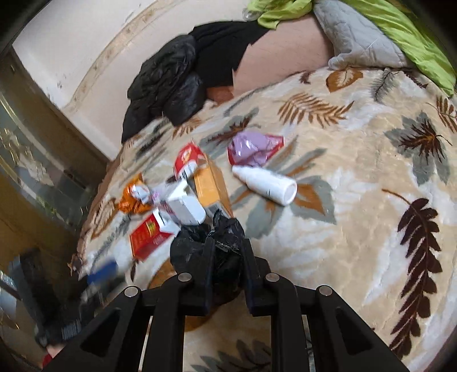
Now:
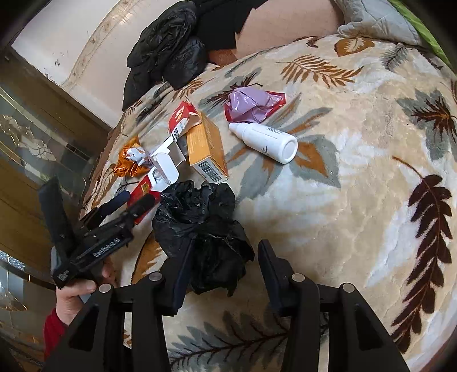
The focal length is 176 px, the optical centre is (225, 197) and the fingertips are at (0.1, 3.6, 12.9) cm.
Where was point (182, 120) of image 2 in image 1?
[191, 163]
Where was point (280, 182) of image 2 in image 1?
[283, 223]
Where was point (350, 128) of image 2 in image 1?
[344, 167]
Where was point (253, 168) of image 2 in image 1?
[256, 209]
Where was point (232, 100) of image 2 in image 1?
[235, 145]
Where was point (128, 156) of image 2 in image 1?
[133, 193]
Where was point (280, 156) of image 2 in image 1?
[282, 200]
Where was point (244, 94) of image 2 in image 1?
[247, 139]
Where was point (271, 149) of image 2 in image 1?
[274, 193]
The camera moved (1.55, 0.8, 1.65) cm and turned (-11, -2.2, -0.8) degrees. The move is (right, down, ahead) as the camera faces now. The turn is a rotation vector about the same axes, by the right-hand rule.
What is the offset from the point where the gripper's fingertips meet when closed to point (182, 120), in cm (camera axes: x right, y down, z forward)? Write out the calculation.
In image 1: (191, 163)
Lens distortion: too large to triangulate
Depth by eye ≈ 20.2 cm
Right of the camera ≈ -5.4 cm
Down from the camera ≈ -9.7 cm
From the fingertips = (right, down, depth) - fingertips = (-5.4, -9.7, 20.2) - (0.1, 3.6, 12.9) = (-5.5, -13.3, 7.3) cm
Would the fingertips close on that exact spot? no
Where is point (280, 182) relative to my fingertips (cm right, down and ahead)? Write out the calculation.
In image 1: (283, 223)
Lens distortion: small
Without the rotation = (283, 223) rotated by (11, 2.2, 0.8) degrees = (290, 190)
Parallax in x = 290 - 280 = 10 px
Pixels from centre = 290 - 225 = 65 px
Depth = (focal length · move right - pixels from centre · move ahead) / parallax = (176 · 1.55 - 65 · 1.65) / 10 = (272.8 - 107.25) / 10 = 165.55 / 10 = 16.6 cm
Right of the camera ≈ 5.4 cm
Down from the camera ≈ -1.5 cm
From the fingertips = (right, down, depth) - fingertips = (5.4, -1.5, 16.6) - (0.1, 3.6, 12.9) = (5.3, -5.1, 3.7) cm
Would the fingertips close on that exact spot? no
